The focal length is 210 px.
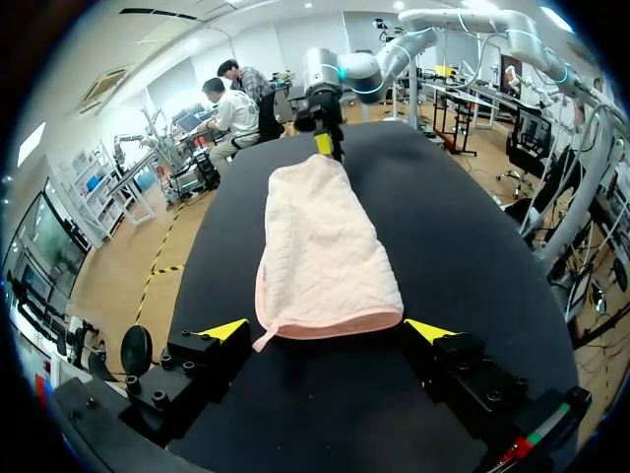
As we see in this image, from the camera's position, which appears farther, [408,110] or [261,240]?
[408,110]

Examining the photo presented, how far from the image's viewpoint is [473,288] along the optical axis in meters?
0.25

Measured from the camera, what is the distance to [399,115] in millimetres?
2773

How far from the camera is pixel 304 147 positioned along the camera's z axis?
2.054 ft

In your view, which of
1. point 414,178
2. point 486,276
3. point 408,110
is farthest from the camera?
point 408,110

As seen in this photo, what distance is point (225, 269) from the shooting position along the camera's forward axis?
1.147 ft

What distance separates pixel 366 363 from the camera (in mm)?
218

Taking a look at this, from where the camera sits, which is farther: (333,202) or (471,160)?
(471,160)

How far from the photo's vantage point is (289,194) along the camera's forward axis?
37.0 cm

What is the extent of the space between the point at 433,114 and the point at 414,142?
3397mm

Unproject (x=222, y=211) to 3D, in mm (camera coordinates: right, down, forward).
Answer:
(-252, -83, 474)

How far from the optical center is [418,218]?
352 mm

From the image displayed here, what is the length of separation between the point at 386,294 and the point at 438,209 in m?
0.24

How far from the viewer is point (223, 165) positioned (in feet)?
5.78

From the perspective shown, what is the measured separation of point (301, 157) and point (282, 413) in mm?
609

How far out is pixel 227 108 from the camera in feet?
4.56

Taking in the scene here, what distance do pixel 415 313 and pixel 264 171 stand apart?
1.735 ft

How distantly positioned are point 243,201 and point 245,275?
225mm

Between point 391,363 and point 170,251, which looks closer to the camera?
point 391,363

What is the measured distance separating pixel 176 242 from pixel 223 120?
4.022ft

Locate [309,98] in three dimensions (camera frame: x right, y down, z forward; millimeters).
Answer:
(-34, -356, 416)

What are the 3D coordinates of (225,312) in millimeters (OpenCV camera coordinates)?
(-155, 108, 292)

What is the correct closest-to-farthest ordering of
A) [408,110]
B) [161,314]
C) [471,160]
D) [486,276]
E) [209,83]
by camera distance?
[486,276], [161,314], [209,83], [471,160], [408,110]
